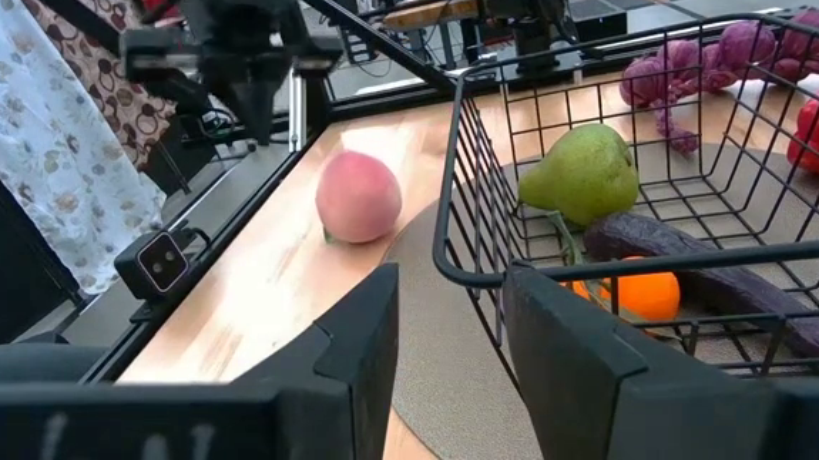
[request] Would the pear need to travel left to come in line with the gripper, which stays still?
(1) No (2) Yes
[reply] 2
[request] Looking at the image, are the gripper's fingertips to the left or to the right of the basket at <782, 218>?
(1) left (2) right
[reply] 1
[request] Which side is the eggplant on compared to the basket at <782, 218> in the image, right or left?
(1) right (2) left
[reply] 2
